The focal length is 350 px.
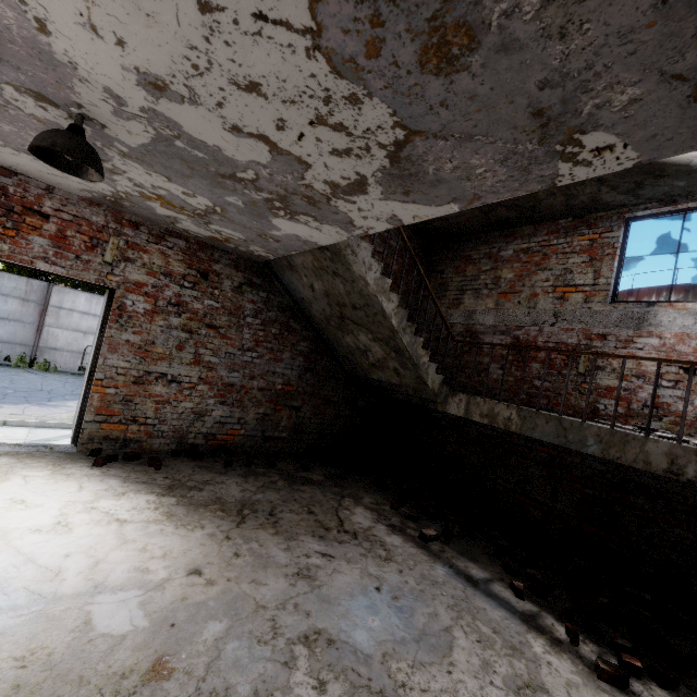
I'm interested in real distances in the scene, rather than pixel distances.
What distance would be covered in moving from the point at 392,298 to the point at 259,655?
3.55m

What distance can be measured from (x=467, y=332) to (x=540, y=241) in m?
2.07

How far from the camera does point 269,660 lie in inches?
84.0

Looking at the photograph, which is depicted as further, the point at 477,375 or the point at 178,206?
the point at 477,375

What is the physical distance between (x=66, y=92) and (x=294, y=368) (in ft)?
15.3

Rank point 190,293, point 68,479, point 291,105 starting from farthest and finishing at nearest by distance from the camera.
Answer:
point 190,293, point 68,479, point 291,105

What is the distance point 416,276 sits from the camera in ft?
26.4

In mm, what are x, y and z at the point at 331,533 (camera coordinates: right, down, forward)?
(-188, 2052, 3873)

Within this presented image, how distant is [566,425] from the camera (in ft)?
13.0

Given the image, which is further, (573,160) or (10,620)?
(10,620)

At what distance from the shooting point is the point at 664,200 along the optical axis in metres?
4.97

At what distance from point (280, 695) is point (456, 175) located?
3.23 m

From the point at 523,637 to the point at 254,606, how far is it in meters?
2.19

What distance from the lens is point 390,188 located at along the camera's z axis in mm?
2576

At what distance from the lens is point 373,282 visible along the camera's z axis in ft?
13.7

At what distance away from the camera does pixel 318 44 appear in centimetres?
151

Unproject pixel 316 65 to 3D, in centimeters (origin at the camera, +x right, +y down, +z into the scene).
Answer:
(-15, -132, 163)

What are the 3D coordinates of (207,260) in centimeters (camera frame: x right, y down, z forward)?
(-214, -133, 529)

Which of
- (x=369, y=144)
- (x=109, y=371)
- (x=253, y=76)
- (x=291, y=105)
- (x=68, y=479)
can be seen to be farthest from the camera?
(x=109, y=371)

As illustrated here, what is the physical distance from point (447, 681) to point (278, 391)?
4.60 meters

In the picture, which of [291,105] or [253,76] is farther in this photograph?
[291,105]

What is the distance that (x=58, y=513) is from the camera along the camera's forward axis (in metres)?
3.14

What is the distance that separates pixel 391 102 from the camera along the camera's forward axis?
1.75 metres
